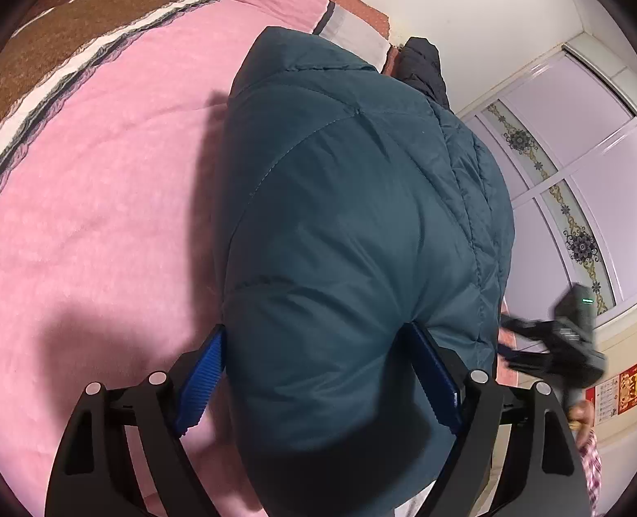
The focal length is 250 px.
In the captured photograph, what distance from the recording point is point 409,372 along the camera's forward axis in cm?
9.3

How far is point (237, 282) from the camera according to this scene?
0.314 feet

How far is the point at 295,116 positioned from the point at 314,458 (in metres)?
0.141

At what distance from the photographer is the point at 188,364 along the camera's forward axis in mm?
70

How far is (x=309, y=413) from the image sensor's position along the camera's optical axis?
0.076 m

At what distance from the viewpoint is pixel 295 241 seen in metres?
0.088

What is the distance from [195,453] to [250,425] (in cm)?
5.3

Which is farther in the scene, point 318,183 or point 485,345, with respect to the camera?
point 485,345

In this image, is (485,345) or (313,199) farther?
(485,345)

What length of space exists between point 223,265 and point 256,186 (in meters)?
0.038

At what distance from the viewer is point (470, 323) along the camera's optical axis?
11.5 cm

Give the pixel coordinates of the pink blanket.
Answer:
(99, 206)

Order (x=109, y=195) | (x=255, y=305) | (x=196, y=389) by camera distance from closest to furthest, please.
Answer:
(x=196, y=389) < (x=255, y=305) < (x=109, y=195)

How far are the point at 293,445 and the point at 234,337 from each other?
0.155 ft

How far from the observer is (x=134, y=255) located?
112 mm

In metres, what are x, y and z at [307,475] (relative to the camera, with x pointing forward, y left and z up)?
(0.066, 0.004, -0.078)

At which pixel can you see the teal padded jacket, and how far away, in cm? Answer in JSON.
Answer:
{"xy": [353, 239], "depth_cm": 8.9}

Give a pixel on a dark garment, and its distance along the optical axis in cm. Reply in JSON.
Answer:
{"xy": [422, 67], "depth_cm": 75.4}

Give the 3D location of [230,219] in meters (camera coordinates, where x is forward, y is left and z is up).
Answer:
(0.106, 0.039, 0.017)

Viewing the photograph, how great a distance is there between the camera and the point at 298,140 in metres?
0.100
